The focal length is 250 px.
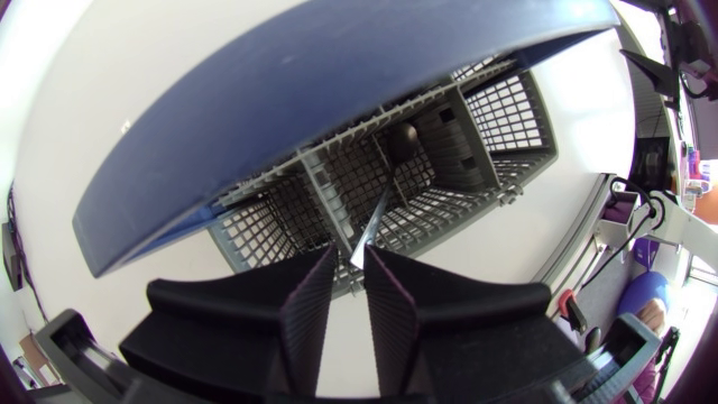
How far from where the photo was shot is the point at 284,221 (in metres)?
0.23

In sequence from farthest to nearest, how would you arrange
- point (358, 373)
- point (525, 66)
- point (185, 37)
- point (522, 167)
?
1. point (358, 373)
2. point (185, 37)
3. point (522, 167)
4. point (525, 66)

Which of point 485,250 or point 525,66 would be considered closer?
point 525,66

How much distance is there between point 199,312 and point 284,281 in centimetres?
2.5

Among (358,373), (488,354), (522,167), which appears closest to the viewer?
(488,354)

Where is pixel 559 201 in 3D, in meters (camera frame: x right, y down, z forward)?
(0.295, 0.025, 0.265)

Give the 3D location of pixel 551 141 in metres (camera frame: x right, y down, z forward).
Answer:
(0.143, -0.029, 0.135)

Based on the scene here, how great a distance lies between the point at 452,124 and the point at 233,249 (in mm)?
164

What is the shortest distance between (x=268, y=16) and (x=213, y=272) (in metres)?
0.29

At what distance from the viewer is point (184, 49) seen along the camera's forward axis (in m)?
0.23

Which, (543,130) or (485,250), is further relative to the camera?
(485,250)

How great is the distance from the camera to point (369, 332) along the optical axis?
25.6 cm

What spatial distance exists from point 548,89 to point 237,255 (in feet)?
1.32

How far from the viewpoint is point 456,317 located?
0.122 ft

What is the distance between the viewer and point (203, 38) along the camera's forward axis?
0.741 feet

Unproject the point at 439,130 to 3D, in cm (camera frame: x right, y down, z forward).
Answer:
(7.1, -4.1, 18.7)

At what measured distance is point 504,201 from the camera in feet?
0.43

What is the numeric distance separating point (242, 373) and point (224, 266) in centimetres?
25.0

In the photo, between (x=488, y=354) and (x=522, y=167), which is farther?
(x=522, y=167)

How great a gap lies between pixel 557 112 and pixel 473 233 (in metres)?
0.22

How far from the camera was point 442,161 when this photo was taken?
7.95 inches

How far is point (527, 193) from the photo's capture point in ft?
0.85

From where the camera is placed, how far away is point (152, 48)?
22.0 centimetres
